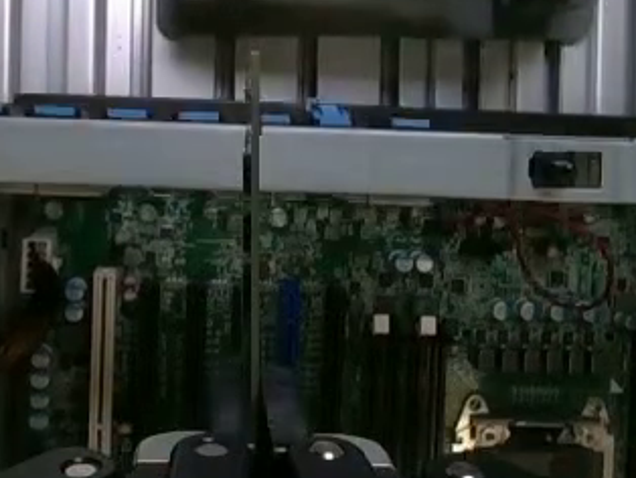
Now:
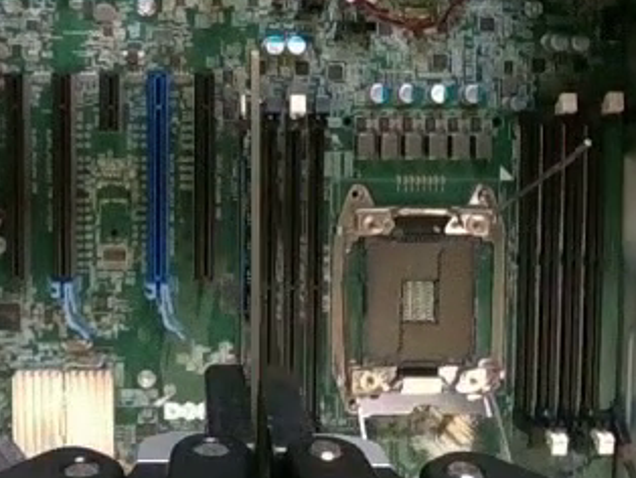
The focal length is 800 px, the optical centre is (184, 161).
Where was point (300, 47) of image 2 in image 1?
[428, 266]
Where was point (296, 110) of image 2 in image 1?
[426, 331]
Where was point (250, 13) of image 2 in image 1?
[378, 227]
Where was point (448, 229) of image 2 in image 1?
[561, 439]
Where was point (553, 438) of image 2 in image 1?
out of view
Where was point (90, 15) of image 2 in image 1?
[223, 225]
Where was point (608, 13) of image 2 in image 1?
out of view
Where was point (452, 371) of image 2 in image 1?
out of view
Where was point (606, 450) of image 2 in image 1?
out of view
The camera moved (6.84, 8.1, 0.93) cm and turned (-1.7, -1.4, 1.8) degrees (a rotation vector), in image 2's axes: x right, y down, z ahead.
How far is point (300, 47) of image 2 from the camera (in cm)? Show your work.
In image 1: (428, 266)
Lens distortion: small
Corrected for the turn = (428, 266) rotated by (1.7, 1.4, -1.8) degrees = (452, 235)
Parallax in y = 235 - 47 = 188 px
Pixels from centre = 235 - 161 = 74 px
Depth = (focal length × move down - pixels from centre × move ahead) / parallax = (800 × 8.1 - 74 × 0.93) / 188 = (6480 - 68.82) / 188 = 6411.18 / 188 = 34.1 cm
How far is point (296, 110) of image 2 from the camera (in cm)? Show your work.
In image 1: (426, 331)
Lens distortion: small
Corrected for the turn = (426, 331) rotated by (1.7, 1.4, -1.8) degrees = (451, 300)
Parallax in y = 300 - 110 = 190 px
Pixels from centre = 300 - 161 = 139 px
Depth = (focal length × move down - pixels from centre × move ahead) / parallax = (800 × 8.1 - 139 × 0.93) / 190 = (6480 - 129.27) / 190 = 6350.73 / 190 = 33.4 cm
